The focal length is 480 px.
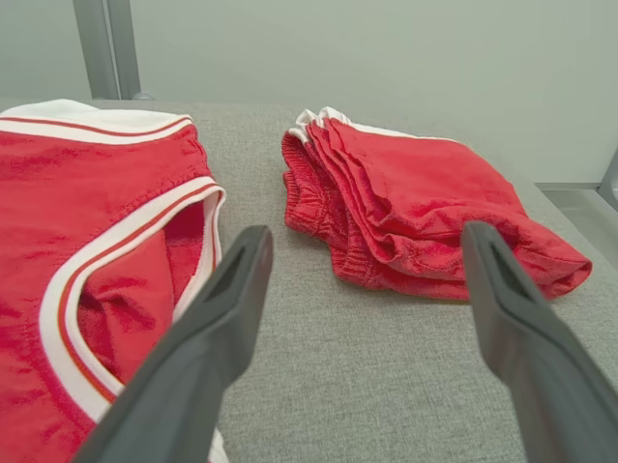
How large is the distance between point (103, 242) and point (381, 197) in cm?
14.6

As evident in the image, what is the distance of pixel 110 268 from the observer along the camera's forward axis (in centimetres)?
23.7

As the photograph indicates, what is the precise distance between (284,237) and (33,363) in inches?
5.71

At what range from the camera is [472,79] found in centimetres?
82.8

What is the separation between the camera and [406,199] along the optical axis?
28.7cm

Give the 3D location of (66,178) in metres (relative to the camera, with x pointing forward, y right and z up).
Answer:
(0.286, -0.142, 0.031)

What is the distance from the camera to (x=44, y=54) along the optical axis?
2.326ft

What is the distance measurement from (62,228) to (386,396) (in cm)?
18.5

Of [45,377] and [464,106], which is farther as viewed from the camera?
[464,106]

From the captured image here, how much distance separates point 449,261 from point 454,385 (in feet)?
0.208

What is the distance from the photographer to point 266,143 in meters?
0.400

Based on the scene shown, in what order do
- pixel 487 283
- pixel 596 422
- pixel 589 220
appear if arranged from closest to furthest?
1. pixel 596 422
2. pixel 487 283
3. pixel 589 220

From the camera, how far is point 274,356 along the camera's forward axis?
23.3 centimetres

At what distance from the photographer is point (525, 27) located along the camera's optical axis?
77.5 centimetres

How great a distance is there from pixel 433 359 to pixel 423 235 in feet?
0.215

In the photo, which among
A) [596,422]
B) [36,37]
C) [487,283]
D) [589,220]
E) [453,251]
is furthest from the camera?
[589,220]

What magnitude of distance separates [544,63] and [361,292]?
76.6 centimetres

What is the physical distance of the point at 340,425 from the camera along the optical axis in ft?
0.692

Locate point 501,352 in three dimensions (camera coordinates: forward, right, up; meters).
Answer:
(0.080, 0.033, -0.021)

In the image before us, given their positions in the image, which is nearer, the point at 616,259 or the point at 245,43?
the point at 245,43

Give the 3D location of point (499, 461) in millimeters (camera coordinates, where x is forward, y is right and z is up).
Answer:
(207, 83, -101)

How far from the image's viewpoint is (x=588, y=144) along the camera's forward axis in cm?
95.0

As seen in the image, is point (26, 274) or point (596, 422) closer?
point (596, 422)
